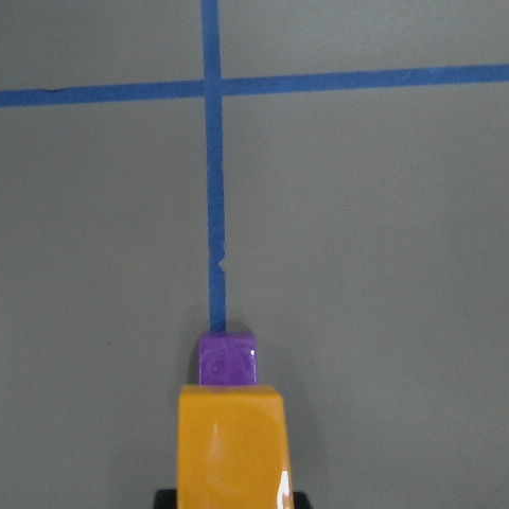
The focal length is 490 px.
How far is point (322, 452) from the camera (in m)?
0.284
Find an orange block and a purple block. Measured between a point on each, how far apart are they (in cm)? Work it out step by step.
Orange block: at (233, 442), depth ≈ 18.7 cm
Purple block: at (226, 354), depth ≈ 27.0 cm
Difference in the image plane ≈ 1.7 cm
Depth difference = 27.0 − 18.7 = 8.3 cm
Total distance = √(difference in the image plane² + depth difference²) = √(1.7² + 8.3²) = 8.5 cm
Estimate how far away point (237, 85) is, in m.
0.287
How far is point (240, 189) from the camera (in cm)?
28.8
